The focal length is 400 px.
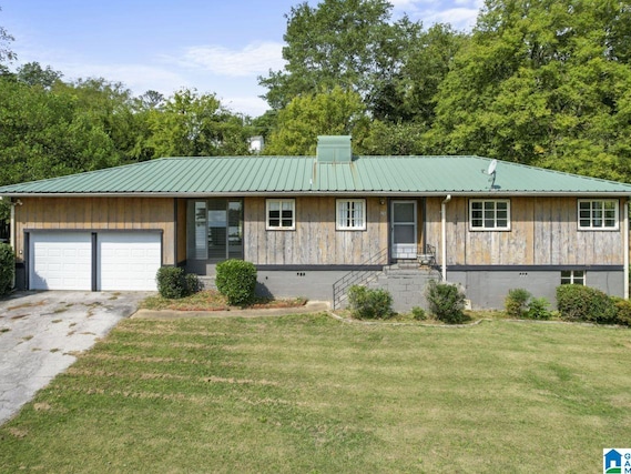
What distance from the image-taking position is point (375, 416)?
5.98 metres

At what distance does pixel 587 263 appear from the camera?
1256 cm

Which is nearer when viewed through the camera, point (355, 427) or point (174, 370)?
point (355, 427)

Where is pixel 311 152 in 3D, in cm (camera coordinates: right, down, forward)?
(-27, -507, 2408)

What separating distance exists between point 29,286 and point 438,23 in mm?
30573

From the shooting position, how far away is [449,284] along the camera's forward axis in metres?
11.0

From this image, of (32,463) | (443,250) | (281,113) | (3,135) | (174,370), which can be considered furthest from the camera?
(281,113)

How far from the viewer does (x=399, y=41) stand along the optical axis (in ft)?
99.9

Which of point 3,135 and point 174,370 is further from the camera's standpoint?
point 3,135

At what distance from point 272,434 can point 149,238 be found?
9366 mm

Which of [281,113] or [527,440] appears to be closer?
[527,440]

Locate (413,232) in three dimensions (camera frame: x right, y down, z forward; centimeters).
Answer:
(321, -15, 1315)

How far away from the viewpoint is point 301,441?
531 centimetres

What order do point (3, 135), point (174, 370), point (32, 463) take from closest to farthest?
point (32, 463) → point (174, 370) → point (3, 135)

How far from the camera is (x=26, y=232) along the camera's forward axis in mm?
12947

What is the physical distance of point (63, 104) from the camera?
20933 millimetres

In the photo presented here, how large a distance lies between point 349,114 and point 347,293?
16.5m

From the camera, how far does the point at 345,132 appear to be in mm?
25722

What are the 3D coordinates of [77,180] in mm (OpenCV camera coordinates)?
(-7980, -1893, 13371)

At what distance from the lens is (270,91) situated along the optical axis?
3312cm

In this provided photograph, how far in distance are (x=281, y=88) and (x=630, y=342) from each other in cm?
2869

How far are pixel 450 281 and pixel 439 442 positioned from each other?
7.85 meters

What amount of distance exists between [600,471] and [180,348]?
24.3 ft
